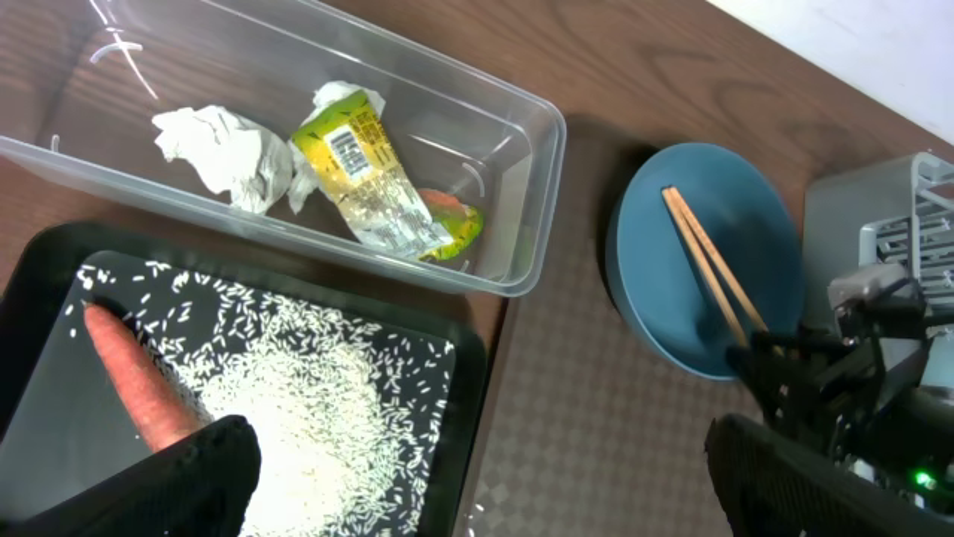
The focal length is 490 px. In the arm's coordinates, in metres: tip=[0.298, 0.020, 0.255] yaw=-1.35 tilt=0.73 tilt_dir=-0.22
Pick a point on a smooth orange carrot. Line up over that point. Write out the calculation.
Smooth orange carrot: at (142, 396)
Going straight down, the gripper lands at: (344, 383)
Error right in the image ≈ -0.117 m
Error up in the image ≈ -0.006 m
Image right, in the arm's axes = (cos(yaw), sin(yaw)) = (cos(-1.35), sin(-1.35)) = (0.219, -0.976)
Image up, in the arm's axes = (-sin(yaw), cos(yaw)) = (0.976, 0.219)
Move = error right * image right + error up * image up = -0.117 * (0.219, -0.976) + (-0.006) * (0.976, 0.219) = (-0.031, 0.113) m
New position = tip + move = (0.298, 0.020) + (-0.031, 0.113) = (0.267, 0.133) m
Length of the move = sqrt((-0.031)^2 + 0.113^2) = 0.117 m
Lined up already (within 0.02 m)? 0.117 >= 0.02, so no
